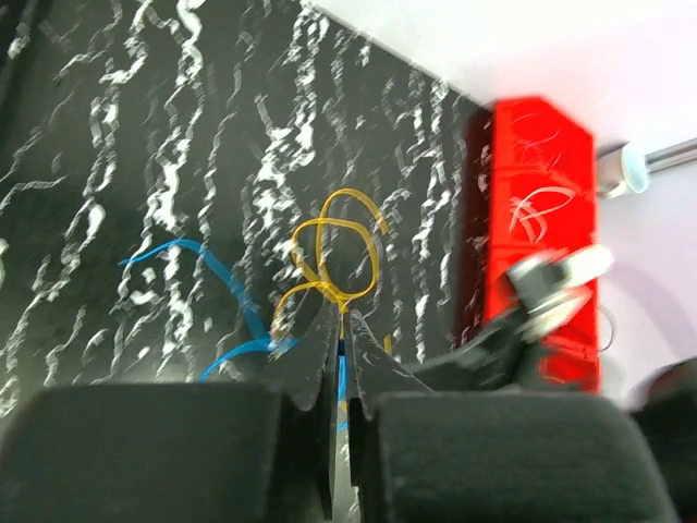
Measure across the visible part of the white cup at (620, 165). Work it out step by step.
Physical size: about 7.6 cm
Edges: (618, 149), (625, 193)
Apparent size = sqrt((625 - 618)^2 + (193 - 149)^2) = 45 px
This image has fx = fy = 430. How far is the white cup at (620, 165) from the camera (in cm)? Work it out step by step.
Distance = focal length * physical size / apparent size = 430 * 7.6 / 45 = 72.6 cm
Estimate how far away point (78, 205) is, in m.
0.360
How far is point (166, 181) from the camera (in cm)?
40.1
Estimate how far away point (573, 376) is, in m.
0.585
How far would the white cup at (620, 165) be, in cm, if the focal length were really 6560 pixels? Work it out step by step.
Distance = focal length * physical size / apparent size = 6560 * 7.6 / 45 = 1107.9 cm
